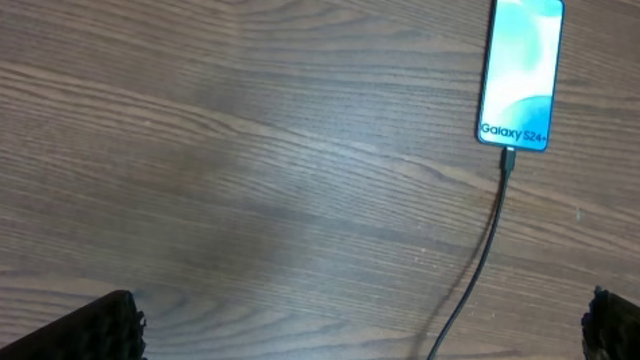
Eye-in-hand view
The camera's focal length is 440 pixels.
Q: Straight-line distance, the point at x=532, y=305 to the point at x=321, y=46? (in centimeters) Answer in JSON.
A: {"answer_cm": 32.8}
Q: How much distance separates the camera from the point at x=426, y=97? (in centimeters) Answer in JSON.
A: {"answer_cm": 41.0}
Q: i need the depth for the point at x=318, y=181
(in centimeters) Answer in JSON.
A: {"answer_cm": 40.1}
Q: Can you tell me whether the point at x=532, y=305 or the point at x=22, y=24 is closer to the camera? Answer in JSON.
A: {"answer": "point at x=22, y=24"}
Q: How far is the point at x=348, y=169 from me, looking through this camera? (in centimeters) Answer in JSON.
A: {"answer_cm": 40.4}
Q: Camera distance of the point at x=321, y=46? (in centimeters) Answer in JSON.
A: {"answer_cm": 39.8}
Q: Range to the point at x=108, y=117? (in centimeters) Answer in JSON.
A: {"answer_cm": 37.9}
